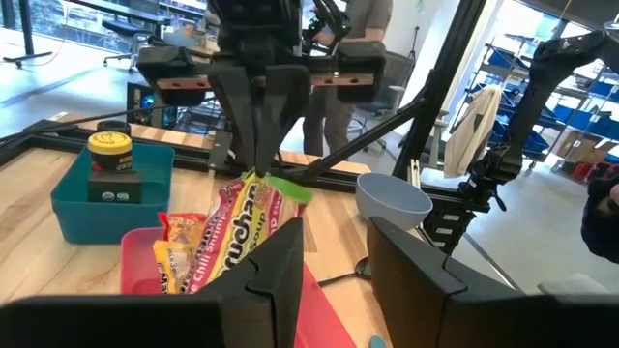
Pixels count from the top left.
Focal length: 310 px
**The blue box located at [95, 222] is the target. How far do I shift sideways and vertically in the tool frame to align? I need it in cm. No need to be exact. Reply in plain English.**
You'd move 27 centimeters left and 13 centimeters down.

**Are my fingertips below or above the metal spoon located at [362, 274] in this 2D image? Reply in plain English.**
The fingertips appear above the metal spoon located at [362, 274] in the 2D image.

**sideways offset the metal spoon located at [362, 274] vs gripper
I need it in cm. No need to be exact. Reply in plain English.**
Probably 6 centimeters right.

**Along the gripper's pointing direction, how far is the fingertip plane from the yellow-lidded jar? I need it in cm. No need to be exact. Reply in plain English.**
Around 31 centimeters forward.

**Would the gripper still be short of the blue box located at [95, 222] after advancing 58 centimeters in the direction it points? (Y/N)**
N

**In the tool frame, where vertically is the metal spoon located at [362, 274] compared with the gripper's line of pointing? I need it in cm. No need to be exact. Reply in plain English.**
Should be 24 centimeters down.

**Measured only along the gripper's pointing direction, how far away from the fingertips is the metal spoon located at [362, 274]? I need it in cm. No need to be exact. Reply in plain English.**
About 29 centimeters, forward only.

